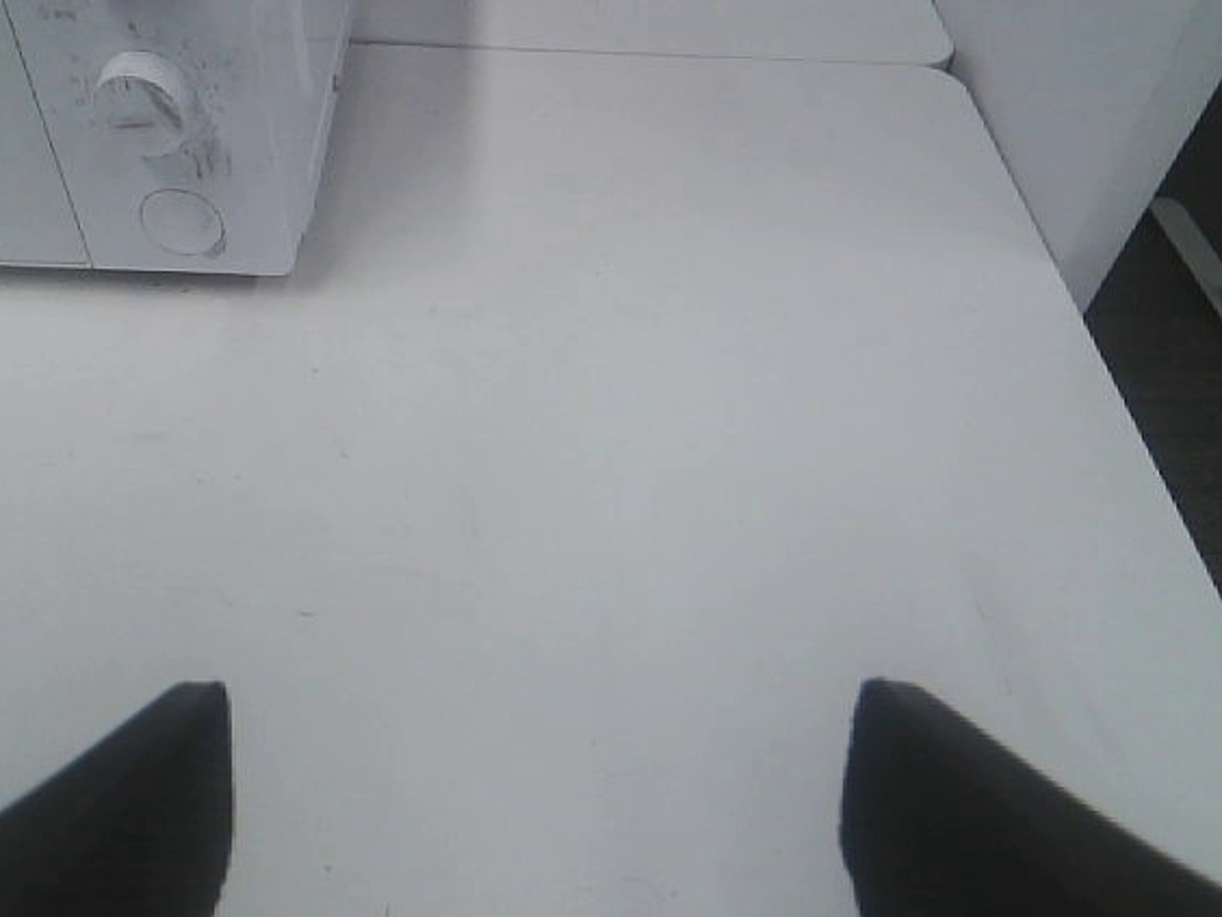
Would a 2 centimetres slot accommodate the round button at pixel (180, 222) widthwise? no
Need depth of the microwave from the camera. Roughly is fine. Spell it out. forty-four centimetres
